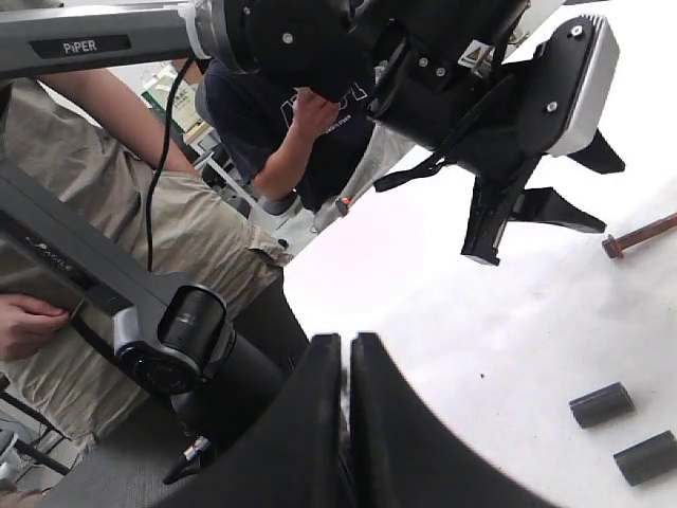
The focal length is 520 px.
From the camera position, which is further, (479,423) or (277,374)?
(277,374)

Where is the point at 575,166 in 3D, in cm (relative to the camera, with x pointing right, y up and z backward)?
(22.2, 6.1, -50.2)

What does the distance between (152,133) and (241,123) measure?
29.3 cm

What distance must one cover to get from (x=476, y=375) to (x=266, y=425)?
0.357 meters

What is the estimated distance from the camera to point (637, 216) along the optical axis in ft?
1.350

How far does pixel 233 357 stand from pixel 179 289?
86 mm

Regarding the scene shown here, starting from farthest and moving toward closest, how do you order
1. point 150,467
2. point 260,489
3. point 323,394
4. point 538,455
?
point 150,467
point 538,455
point 323,394
point 260,489

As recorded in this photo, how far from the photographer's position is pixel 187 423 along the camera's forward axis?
50.3cm

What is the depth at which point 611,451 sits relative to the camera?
0.305 metres

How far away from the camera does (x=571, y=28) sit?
0.248 meters

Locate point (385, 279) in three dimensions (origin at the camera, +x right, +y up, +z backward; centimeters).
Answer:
(4.6, -5.5, -58.2)

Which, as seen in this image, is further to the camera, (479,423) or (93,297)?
(93,297)

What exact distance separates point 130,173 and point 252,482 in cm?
79.7

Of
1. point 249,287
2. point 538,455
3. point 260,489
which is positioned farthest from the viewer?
point 249,287

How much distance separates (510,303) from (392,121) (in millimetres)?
222

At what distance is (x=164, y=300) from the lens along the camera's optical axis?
1.584ft

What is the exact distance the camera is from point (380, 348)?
10.6 centimetres

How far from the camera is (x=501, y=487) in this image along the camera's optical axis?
0.064 m

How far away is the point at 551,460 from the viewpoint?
0.324 m

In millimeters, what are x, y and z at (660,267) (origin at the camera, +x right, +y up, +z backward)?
(222, -26, -367)

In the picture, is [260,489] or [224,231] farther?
[224,231]

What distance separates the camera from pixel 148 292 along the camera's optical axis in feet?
1.549

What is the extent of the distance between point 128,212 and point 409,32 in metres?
0.606
